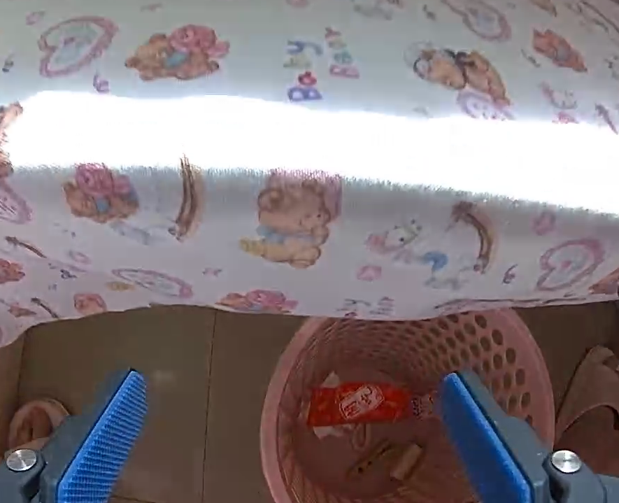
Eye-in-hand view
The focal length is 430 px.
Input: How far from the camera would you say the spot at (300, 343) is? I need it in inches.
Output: approximately 12.0 in
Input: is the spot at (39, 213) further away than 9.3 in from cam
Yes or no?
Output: no
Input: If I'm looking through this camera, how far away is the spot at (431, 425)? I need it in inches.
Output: approximately 18.8 in
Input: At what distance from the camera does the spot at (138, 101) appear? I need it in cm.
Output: approximately 11.8 cm
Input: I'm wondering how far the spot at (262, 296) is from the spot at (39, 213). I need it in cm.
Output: approximately 9.1 cm
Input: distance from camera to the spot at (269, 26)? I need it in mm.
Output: approximately 139 mm
